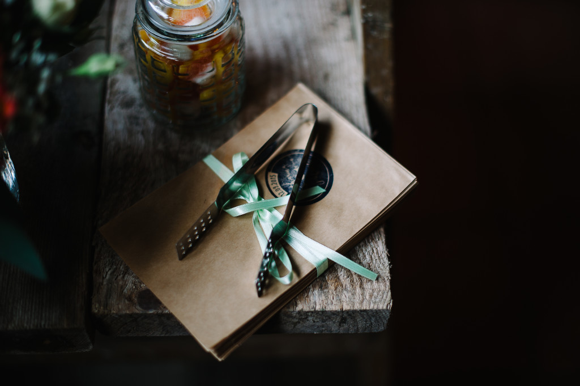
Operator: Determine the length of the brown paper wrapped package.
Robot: 19.1 centimetres
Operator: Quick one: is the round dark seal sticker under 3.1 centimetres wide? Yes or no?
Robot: no
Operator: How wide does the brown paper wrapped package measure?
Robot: 11.5 centimetres
